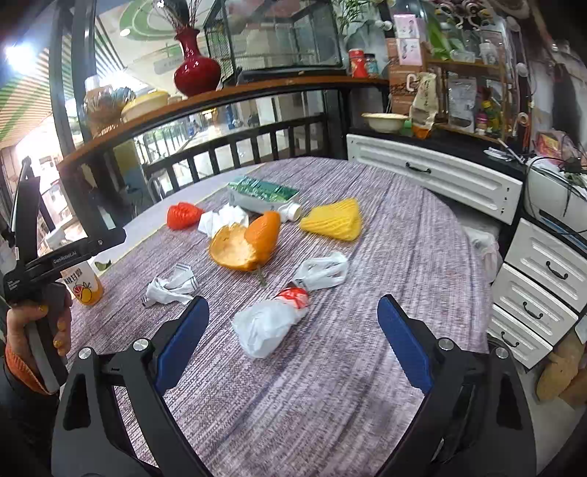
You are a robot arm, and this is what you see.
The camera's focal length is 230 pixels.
1. What is the distance between the orange peel at (245, 242) and the surface at (222, 146), measured point to point? Use a full sentence.
The distance separating the orange peel at (245, 242) and the surface at (222, 146) is roughly 121.3cm.
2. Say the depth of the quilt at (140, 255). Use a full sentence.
This image doesn't seem to have a quilt in it.
3. Which is further off, the surface at (324, 235) or the surface at (411, 413)? Use a full sentence.
Measured from the camera, the farther of the surface at (324, 235) and the surface at (411, 413) is the surface at (324, 235).
4. Estimate, in the real 3D scene, the distance from the surface at (336, 209) to the surface at (358, 113). Use a full sentence.
A string stretched from the surface at (336, 209) to the surface at (358, 113) would measure 130.7cm.
